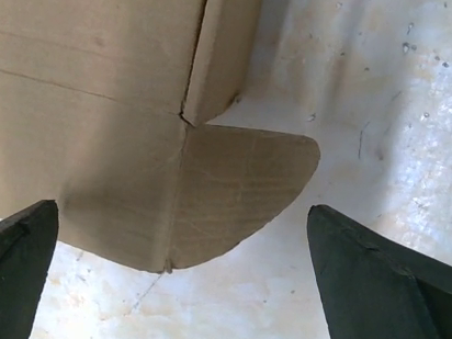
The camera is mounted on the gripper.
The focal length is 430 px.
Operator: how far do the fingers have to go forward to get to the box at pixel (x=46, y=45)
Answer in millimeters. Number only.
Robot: 35
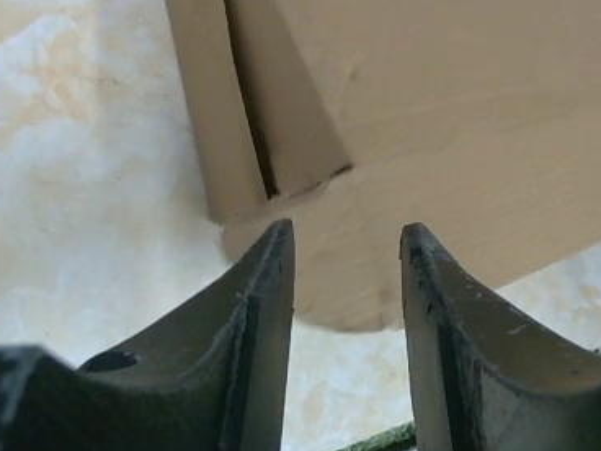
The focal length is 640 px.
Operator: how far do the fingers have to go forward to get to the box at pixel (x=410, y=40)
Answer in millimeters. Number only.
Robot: 140
